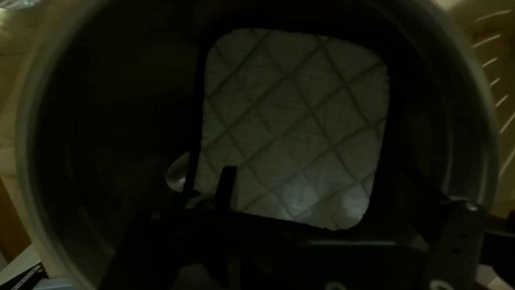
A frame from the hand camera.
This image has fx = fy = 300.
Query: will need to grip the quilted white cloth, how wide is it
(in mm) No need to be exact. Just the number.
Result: 138
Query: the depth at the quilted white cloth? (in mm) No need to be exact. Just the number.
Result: 222
